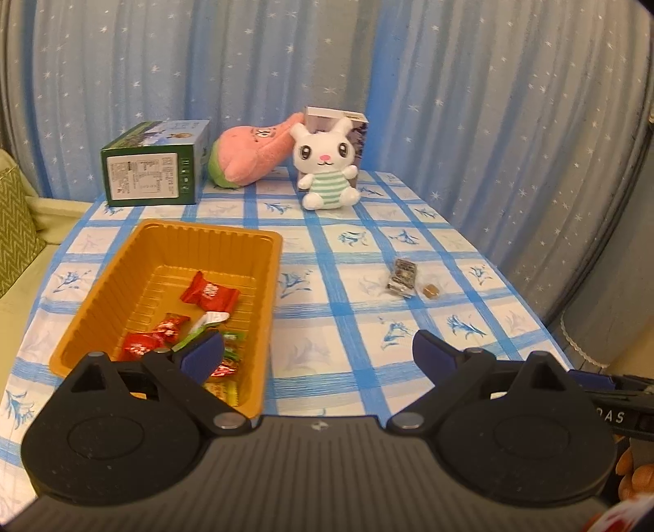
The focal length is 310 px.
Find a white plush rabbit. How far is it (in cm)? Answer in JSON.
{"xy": [325, 156], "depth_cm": 57.1}
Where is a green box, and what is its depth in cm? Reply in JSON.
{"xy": [155, 163], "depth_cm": 50.8}
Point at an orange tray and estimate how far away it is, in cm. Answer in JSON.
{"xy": [142, 285], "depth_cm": 37.2}
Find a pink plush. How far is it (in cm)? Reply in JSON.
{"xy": [246, 152], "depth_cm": 60.3}
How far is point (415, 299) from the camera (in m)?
0.448
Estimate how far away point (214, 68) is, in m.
0.736
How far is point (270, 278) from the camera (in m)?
0.347
